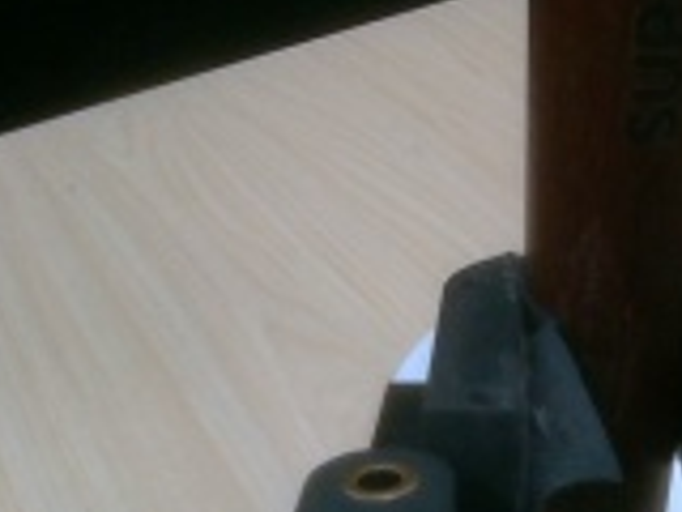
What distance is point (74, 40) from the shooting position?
1.21 m

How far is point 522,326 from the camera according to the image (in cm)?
8.9

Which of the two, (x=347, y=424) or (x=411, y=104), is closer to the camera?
(x=347, y=424)

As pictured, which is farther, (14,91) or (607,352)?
(14,91)

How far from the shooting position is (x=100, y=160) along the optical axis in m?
0.64

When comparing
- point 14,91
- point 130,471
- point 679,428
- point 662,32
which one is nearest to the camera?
point 662,32

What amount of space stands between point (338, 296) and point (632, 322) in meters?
0.41

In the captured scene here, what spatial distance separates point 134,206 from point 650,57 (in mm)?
532

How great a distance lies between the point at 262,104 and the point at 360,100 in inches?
2.69

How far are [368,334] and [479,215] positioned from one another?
4.47 inches

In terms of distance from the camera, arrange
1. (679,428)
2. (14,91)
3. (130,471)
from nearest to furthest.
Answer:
(679,428) → (130,471) → (14,91)

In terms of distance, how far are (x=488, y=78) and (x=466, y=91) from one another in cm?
2.4

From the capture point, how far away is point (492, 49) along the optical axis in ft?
2.30

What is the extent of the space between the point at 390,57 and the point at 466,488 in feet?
2.14

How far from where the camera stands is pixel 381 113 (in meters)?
0.64

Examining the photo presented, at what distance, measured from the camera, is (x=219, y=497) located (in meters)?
0.41

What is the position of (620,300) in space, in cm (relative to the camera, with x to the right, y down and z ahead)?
(2.6, 0.4, 8.4)

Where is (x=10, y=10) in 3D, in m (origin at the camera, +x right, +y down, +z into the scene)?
(-0.369, -0.281, 1.152)

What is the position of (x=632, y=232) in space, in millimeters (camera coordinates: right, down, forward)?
(26, -2, 81)

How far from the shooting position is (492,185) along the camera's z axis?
1.834ft

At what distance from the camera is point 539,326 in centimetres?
9.0

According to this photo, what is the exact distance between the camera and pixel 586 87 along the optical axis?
7.7 centimetres
